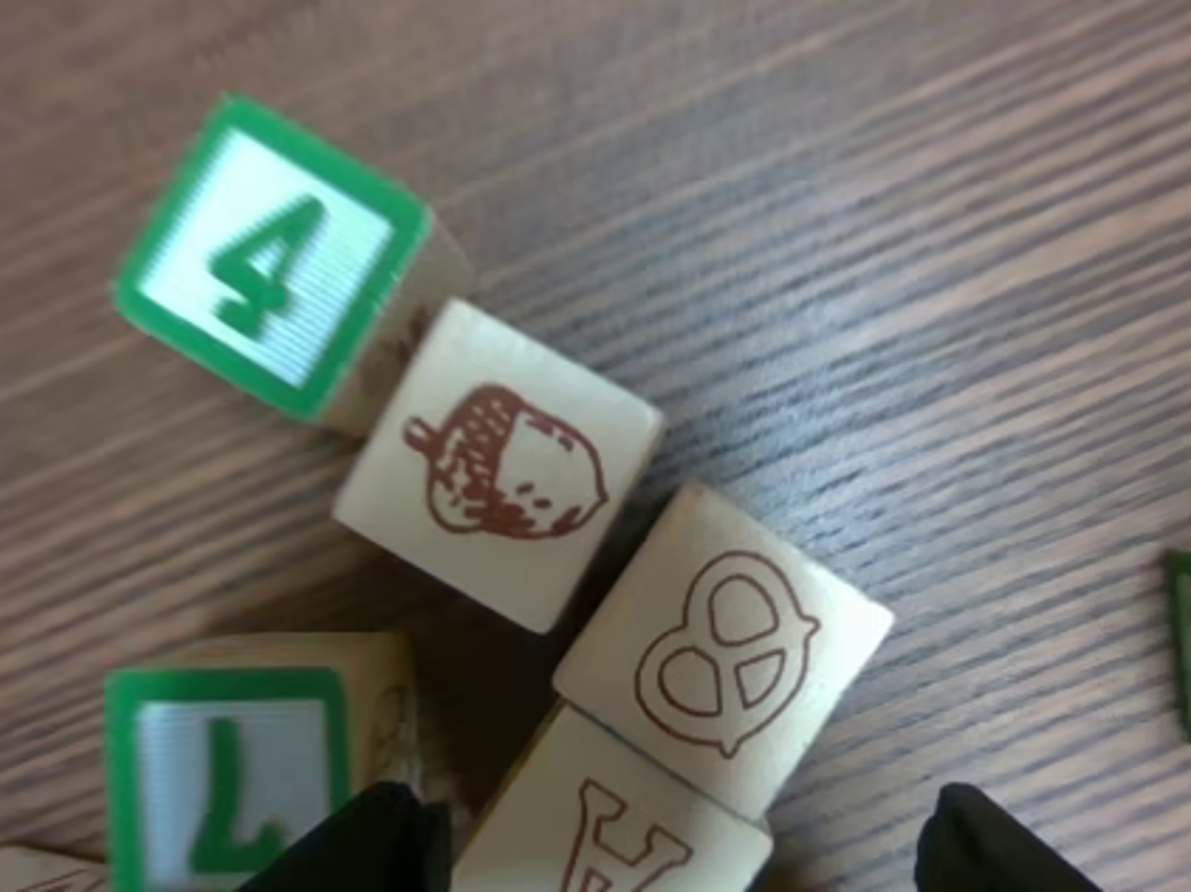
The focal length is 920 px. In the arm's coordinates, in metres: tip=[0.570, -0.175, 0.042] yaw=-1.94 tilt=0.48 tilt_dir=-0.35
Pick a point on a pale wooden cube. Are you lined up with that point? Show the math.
Pale wooden cube: pixel (605, 870)
Spot straight below the gripper: (641, 799)
Error right in the image ≈ -0.004 m
Error up in the image ≈ -0.008 m
Image right, in the arm's axes = (cos(yaw), sin(yaw)) = (cos(-1.94), sin(-1.94)) = (-0.361, -0.933)
Image up, in the arm's axes = (-sin(yaw), cos(yaw)) = (0.933, -0.361)
Move = error right × image right + error up × image up = -0.004 × (-0.361, -0.933) + (-0.008) × (0.933, -0.361) = (-0.006, 0.007) m
New position = tip + move = (0.570, -0.175) + (-0.006, 0.007) = (0.564, -0.168) m
Length of the move = √((-0.006)² + 0.007²) = 0.009 m
Lined up (within 0.02 m)? 0.009 < 0.02, so yes
